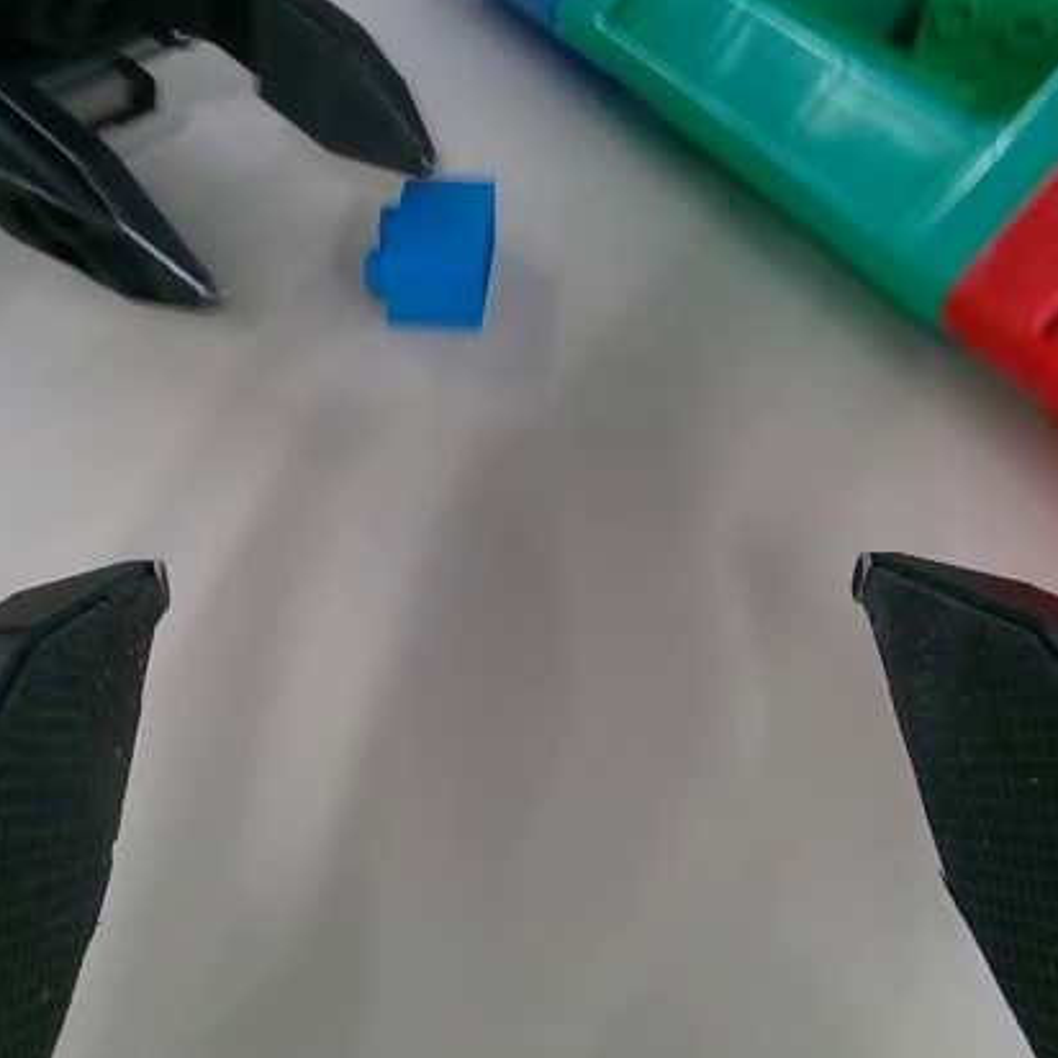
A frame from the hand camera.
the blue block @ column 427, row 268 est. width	0.9 inches
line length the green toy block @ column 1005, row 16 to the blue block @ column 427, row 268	6.2 inches
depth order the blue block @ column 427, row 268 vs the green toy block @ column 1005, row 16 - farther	the green toy block
